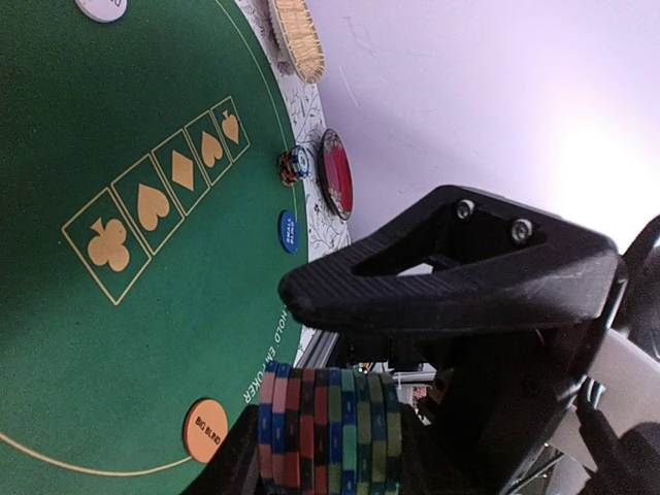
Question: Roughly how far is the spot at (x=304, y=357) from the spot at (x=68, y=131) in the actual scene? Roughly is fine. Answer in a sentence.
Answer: Measured in 3D, the distance from the spot at (x=304, y=357) to the spot at (x=68, y=131) is 14 in.

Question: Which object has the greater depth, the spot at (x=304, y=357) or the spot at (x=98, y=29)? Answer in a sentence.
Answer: Depth comparison of the spot at (x=304, y=357) and the spot at (x=98, y=29): the farther is the spot at (x=304, y=357).

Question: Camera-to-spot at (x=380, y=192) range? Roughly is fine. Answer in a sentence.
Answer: The spot at (x=380, y=192) sits 27 in from the camera.

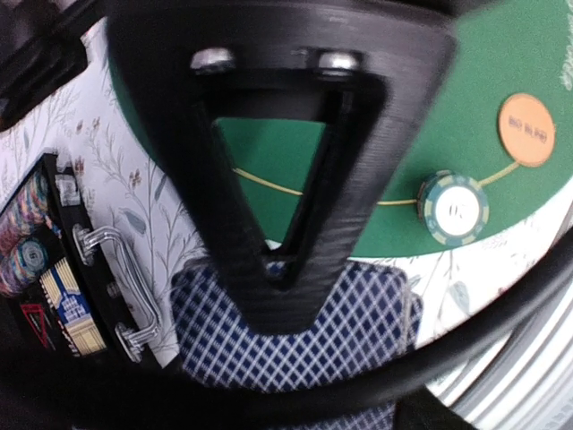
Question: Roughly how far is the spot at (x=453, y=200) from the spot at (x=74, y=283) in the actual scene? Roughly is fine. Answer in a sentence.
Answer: Measured in 3D, the distance from the spot at (x=453, y=200) to the spot at (x=74, y=283) is 12 in.

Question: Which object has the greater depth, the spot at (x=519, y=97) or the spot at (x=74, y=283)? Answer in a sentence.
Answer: Depth comparison of the spot at (x=519, y=97) and the spot at (x=74, y=283): the farther is the spot at (x=74, y=283).

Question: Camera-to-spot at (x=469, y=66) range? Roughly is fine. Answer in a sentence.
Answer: The spot at (x=469, y=66) sits 7 in from the camera.

